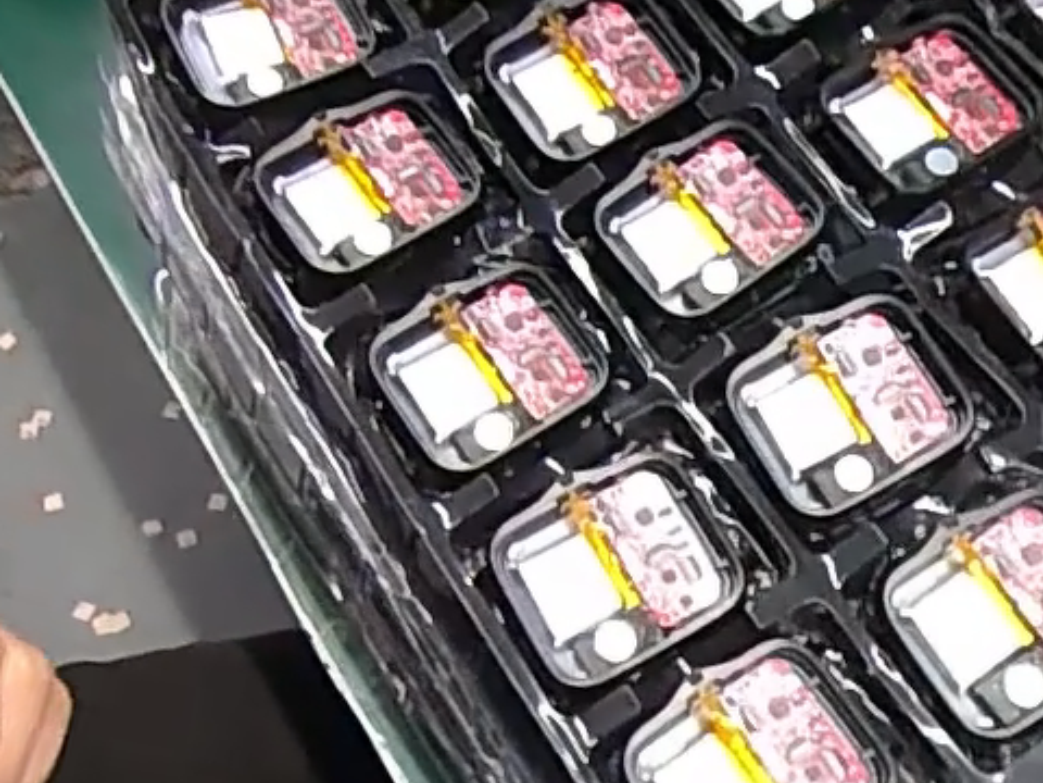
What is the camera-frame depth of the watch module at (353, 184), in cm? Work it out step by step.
Opposite edges: (283, 233), (447, 131)
Physical size across the view ≈ 4.2 cm
Apparent size = √((447 − 283)² + (233 − 131)²) = 193 px
Focal length ≈ 1240 px
Distance from the camera = focal length × physical size / apparent size = 1240 × 4.2 / 193 = 27.0 cm
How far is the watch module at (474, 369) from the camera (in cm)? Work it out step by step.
Opposite edges: (399, 419), (574, 309)
Physical size across the view ≈ 4.2 cm
Apparent size = √((574 − 399)² + (419 − 309)²) = 207 px
Distance from the camera = focal length × physical size / apparent size = 1240 × 4.2 / 207 = 25.2 cm
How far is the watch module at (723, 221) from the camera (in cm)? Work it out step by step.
Opposite edges: (628, 274), (786, 160)
Physical size across the view ≈ 4.2 cm
Apparent size = √((786 − 628)² + (274 − 160)²) = 195 px
Distance from the camera = focal length × physical size / apparent size = 1240 × 4.2 / 195 = 26.7 cm
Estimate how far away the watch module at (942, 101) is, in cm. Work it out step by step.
Opposite edges: (861, 157), (989, 58)
Physical size across the view ≈ 3.6 cm
Apparent size = √((989 − 861)² + (157 − 58)²) = 162 px
Distance from the camera = focal length × physical size / apparent size = 1240 × 3.6 / 162 = 27.6 cm
